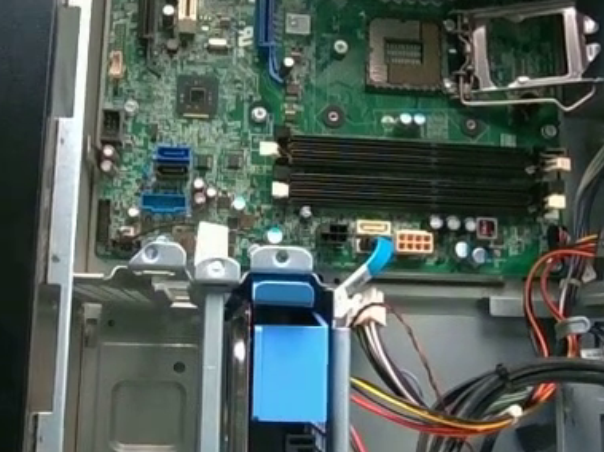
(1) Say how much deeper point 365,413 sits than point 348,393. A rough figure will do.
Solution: 14 centimeters
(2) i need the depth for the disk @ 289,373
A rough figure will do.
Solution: 17 centimeters
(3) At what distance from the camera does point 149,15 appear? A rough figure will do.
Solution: 32 centimeters
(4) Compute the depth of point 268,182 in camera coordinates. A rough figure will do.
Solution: 32 centimeters
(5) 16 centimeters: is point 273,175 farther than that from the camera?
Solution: yes
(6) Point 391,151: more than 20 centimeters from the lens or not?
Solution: yes
